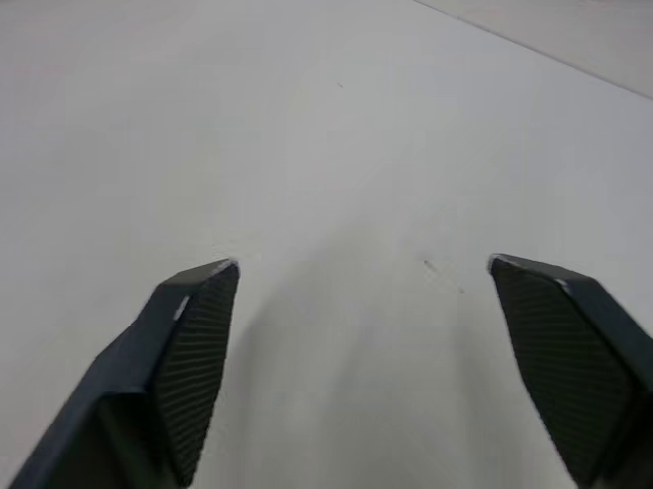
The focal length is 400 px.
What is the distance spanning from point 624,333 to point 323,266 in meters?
0.086

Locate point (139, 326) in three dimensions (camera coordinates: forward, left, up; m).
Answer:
(0.063, 0.030, -0.014)

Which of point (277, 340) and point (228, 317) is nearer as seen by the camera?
point (228, 317)

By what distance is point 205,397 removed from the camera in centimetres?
7.7

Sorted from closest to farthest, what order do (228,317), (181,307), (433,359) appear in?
(181,307), (228,317), (433,359)

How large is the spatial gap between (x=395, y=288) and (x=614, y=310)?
71 mm

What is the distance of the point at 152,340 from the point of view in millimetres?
61

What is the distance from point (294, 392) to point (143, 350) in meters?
0.057

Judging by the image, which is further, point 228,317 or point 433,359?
point 433,359

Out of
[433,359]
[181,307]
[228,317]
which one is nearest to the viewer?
[181,307]

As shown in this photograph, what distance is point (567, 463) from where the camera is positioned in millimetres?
71

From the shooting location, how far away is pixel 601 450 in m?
0.063

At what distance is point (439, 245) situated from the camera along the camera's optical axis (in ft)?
0.460

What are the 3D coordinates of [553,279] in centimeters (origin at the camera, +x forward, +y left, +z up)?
(7.2, -4.1, -0.7)

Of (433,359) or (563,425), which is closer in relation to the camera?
(563,425)

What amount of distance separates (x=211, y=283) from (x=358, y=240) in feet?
0.227

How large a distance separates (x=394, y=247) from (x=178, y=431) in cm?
9.4

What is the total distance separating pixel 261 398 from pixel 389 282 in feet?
0.177

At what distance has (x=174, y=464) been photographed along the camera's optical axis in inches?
2.50

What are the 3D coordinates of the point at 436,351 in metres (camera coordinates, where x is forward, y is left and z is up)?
(0.117, -0.032, -0.033)

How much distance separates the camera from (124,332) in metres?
0.063

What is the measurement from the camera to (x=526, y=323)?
85mm

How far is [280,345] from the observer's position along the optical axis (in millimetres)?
115
